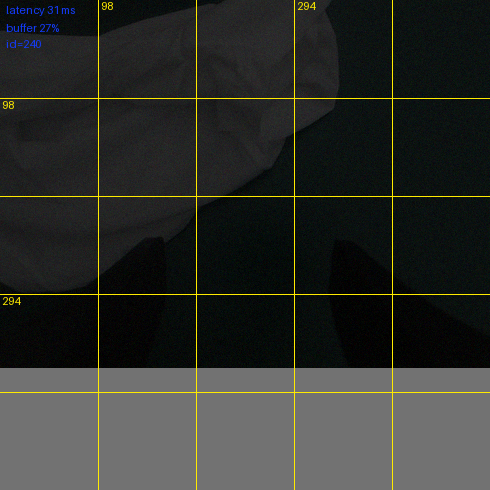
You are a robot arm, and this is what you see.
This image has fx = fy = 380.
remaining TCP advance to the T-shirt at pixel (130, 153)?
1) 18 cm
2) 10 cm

1

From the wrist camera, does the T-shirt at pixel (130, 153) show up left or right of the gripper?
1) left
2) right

1

